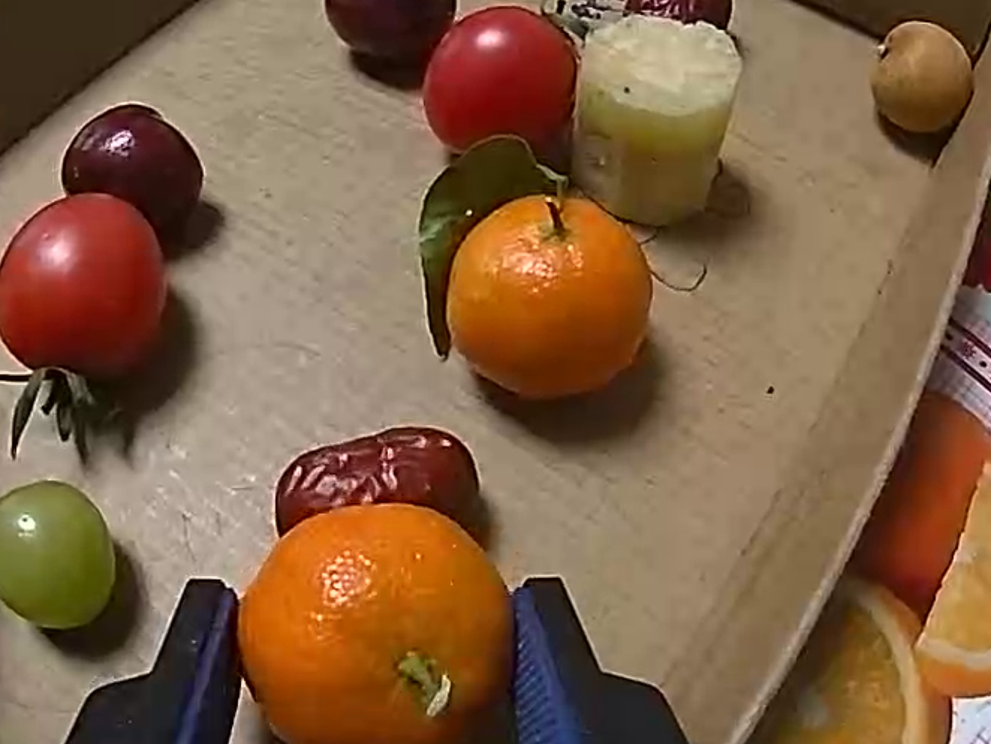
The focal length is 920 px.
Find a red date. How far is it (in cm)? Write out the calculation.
Pixel: (373, 476)
Edge pixels: (276, 483), (478, 476)
Size in pixels = sqrt((478 - 276)**2 + (483 - 476)**2) = 202 px
Actual size ~ 3.0 cm
Distance = focal length * actual size / size in pixels = 920 * 3.0 / 202 = 13.7 cm
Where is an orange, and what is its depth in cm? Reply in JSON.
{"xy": [373, 635], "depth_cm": 10.3}
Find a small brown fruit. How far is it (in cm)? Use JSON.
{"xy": [921, 75], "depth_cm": 17.0}
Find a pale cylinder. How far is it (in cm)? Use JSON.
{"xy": [653, 116], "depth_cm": 15.5}
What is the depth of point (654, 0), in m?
0.190
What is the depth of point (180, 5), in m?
0.238
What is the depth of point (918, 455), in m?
0.146
